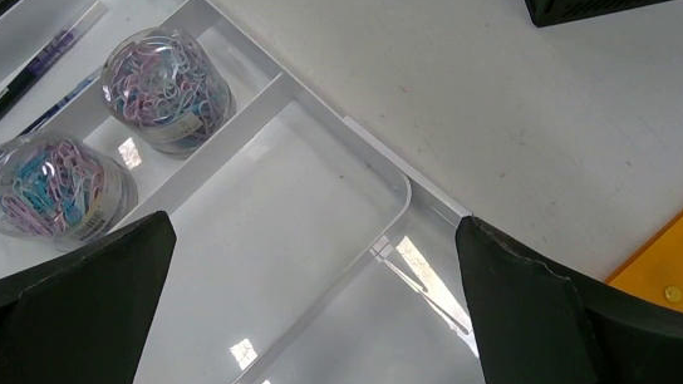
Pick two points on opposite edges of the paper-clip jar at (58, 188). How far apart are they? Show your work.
Actual span ≈ 5.3 cm
Opposite edges: (43, 239), (73, 138)
Span in pixels = sqrt((73 - 43)^2 + (239 - 138)^2) = 105 px
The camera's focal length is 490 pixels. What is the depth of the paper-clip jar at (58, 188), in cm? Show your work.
Depth = focal length * actual span / span in pixels = 490 * 5.3 / 105 = 24.7 cm
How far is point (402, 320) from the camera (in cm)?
25.4
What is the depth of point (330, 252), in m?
0.27
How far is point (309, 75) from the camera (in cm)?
30.7
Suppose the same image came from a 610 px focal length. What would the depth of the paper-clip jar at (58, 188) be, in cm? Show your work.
Depth = focal length * actual span / span in pixels = 610 * 5.3 / 105 = 30.8 cm
